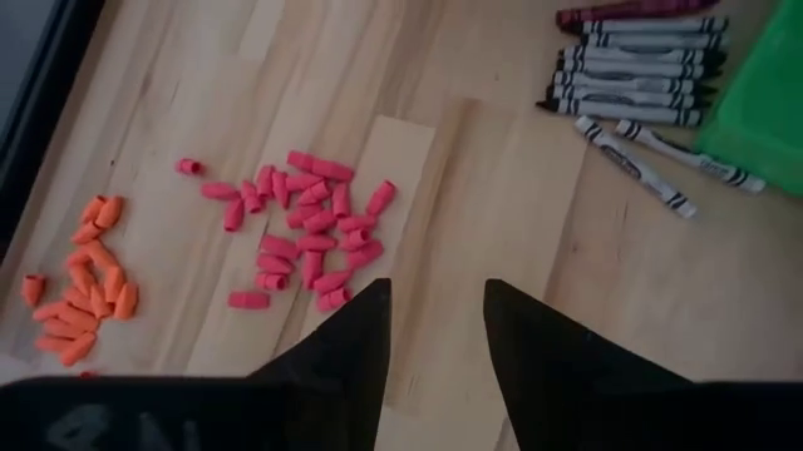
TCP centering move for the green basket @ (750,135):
Right: 14.4 centimetres and up: 3.3 centimetres
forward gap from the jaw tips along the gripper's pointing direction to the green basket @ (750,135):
8.6 centimetres
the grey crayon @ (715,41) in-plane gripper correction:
Right: 17.1 centimetres and up: 7.8 centimetres
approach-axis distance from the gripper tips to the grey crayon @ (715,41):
16.2 centimetres
